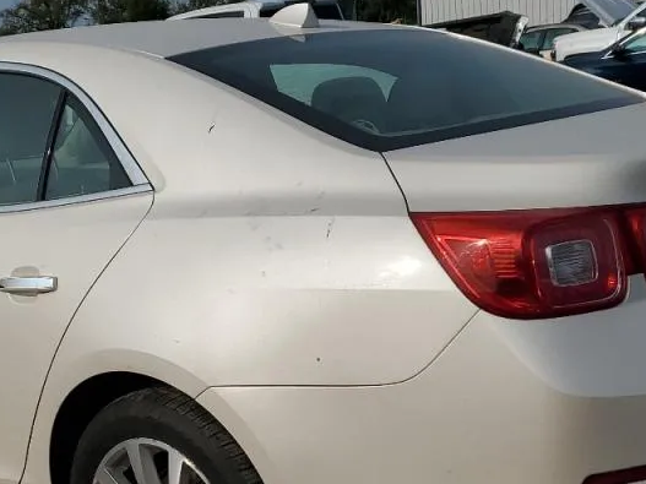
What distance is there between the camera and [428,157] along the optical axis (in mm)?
3025

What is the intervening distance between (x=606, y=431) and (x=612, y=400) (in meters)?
0.07

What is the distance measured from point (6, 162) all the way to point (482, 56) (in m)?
1.45

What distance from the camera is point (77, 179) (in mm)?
3558

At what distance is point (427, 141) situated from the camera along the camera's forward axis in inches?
126

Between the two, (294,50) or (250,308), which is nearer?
(250,308)

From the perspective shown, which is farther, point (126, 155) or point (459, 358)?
point (126, 155)

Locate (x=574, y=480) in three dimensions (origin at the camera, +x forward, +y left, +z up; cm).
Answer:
(270, -51, -48)

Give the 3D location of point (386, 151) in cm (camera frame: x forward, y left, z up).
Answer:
(309, -14, 21)

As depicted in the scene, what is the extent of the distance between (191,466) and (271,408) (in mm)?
335

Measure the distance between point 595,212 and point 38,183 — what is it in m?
1.59

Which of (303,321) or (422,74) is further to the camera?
(422,74)

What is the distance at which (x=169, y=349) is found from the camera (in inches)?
121

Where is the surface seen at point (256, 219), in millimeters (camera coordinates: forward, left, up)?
(3072, 152, 50)

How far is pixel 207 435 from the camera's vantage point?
3064 millimetres

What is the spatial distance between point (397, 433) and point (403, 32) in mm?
1778

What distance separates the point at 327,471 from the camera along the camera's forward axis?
289 cm

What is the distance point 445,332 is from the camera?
9.03 ft

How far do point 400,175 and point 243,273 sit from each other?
413 millimetres

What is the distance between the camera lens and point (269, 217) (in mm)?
3058

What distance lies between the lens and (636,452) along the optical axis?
2.72 meters
